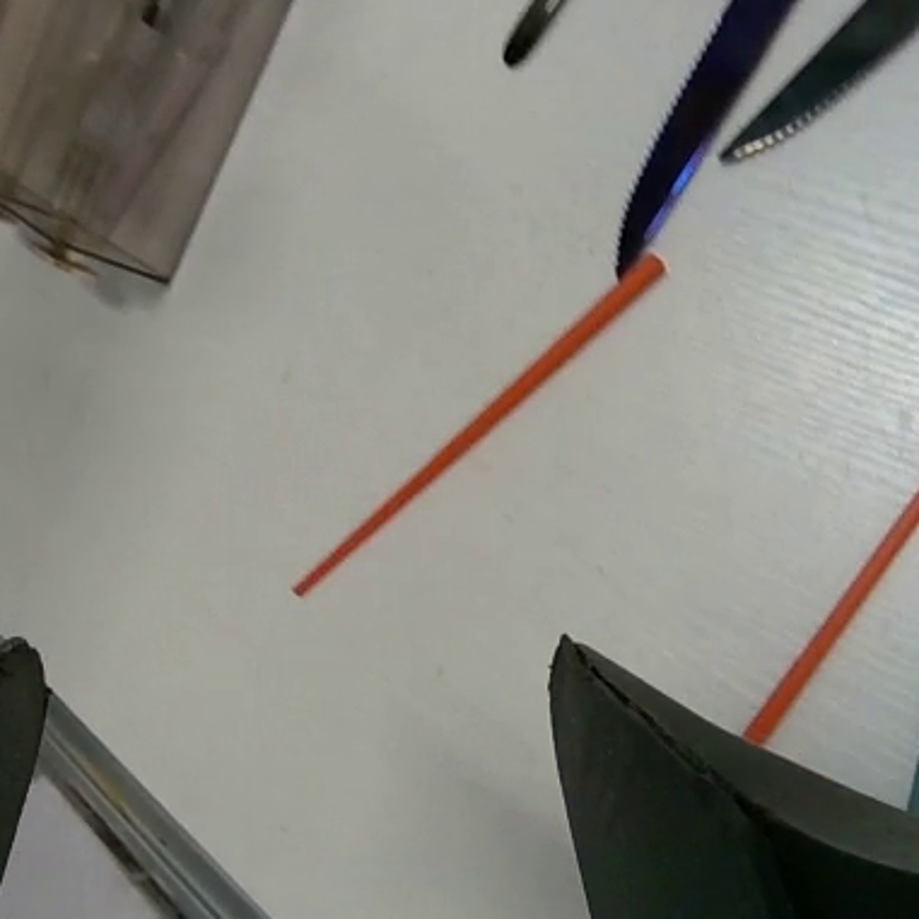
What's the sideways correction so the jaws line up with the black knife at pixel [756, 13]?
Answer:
Right 13.8 cm
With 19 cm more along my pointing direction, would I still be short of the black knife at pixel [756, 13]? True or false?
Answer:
True
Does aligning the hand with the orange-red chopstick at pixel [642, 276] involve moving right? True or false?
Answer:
True
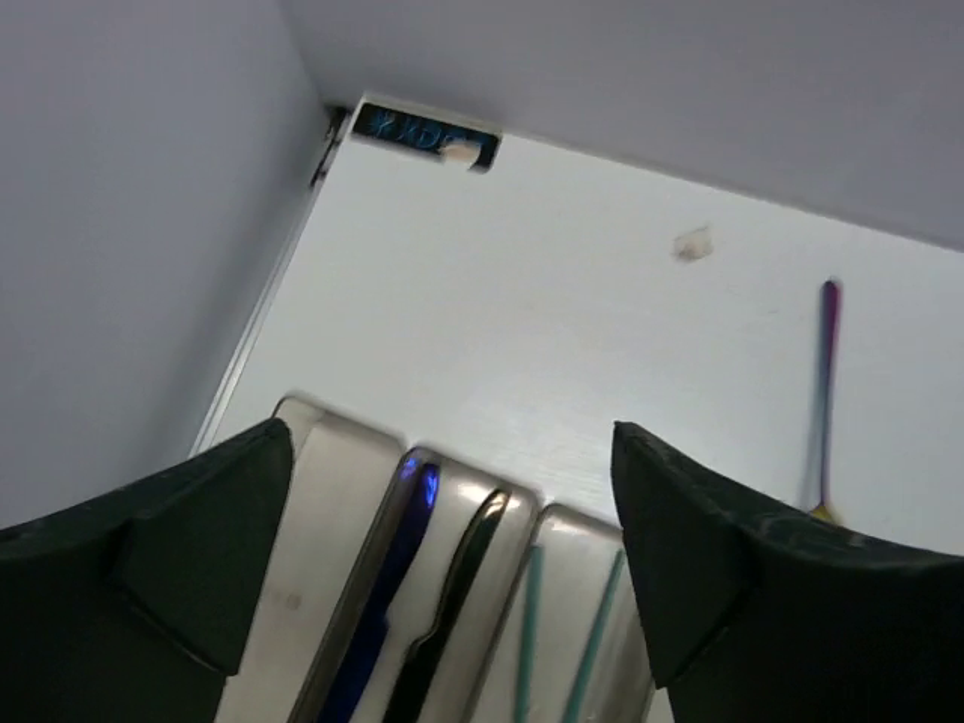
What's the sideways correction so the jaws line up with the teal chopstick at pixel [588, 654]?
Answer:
Right 7.5 cm
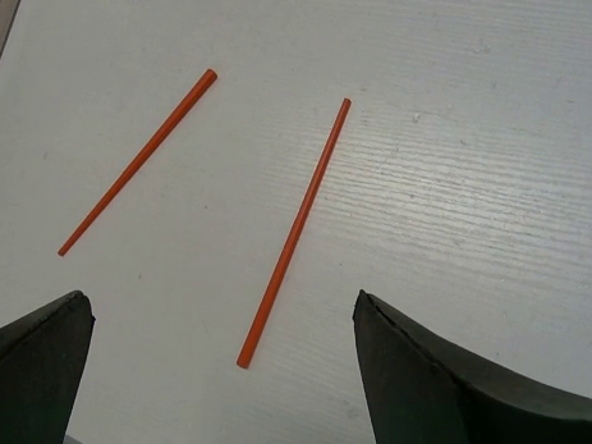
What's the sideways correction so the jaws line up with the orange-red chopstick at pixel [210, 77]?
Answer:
Left 1.9 cm
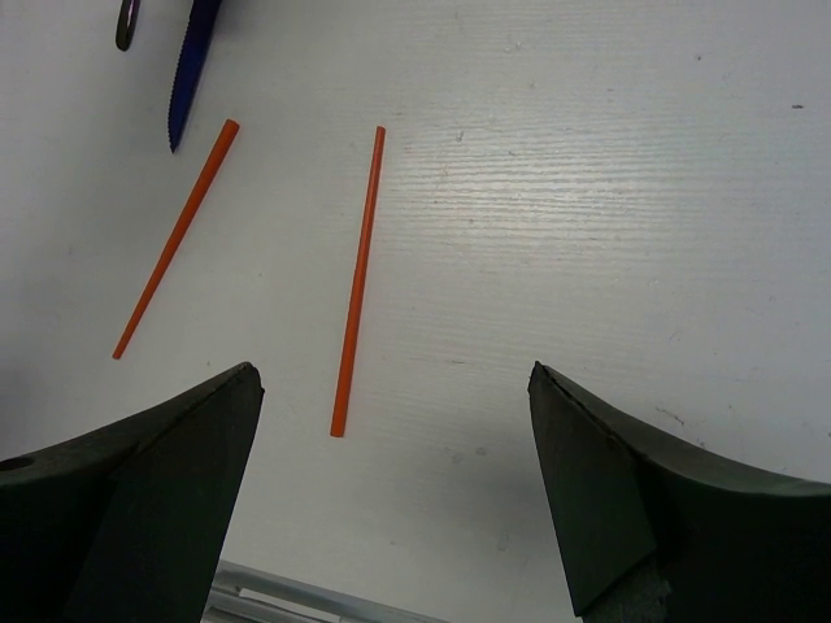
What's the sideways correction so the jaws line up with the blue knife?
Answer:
Left 13.7 cm
